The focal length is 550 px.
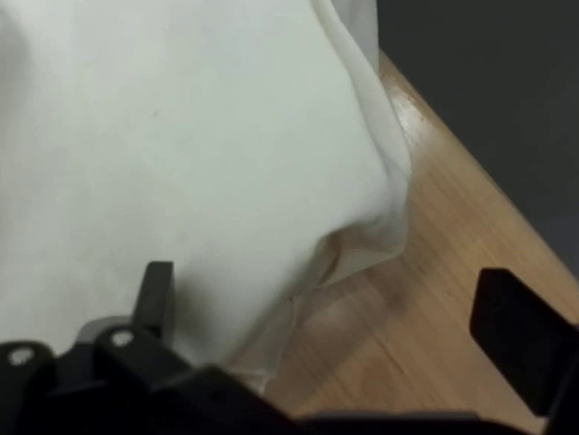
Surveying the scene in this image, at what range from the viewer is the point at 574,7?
1.39 m

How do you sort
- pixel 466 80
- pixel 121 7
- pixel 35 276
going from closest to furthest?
pixel 35 276
pixel 121 7
pixel 466 80

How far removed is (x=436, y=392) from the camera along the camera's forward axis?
0.699ft

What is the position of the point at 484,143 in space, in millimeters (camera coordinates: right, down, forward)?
(430, -163, 1283)

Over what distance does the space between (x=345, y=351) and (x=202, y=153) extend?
9.6 centimetres

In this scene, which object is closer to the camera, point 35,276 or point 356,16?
point 35,276

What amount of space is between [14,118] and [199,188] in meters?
0.07

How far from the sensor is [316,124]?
18.7cm

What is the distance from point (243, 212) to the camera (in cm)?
18.2

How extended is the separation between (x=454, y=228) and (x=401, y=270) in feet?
0.09

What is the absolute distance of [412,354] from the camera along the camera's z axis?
21.6cm

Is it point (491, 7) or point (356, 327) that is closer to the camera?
point (356, 327)

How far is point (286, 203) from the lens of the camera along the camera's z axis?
0.595ft

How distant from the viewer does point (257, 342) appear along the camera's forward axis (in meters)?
0.19

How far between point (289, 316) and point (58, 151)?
0.10m

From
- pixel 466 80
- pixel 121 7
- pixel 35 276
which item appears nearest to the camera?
pixel 35 276

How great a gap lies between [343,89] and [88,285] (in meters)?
0.11

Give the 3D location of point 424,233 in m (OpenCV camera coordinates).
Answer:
(0.053, 0.006, 0.227)

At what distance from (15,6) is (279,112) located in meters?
0.11

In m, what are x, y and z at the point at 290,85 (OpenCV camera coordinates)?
(0.000, -0.045, 0.191)

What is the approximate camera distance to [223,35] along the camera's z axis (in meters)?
0.20

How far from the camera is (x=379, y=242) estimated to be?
201mm

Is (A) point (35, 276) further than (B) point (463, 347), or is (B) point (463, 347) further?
(B) point (463, 347)
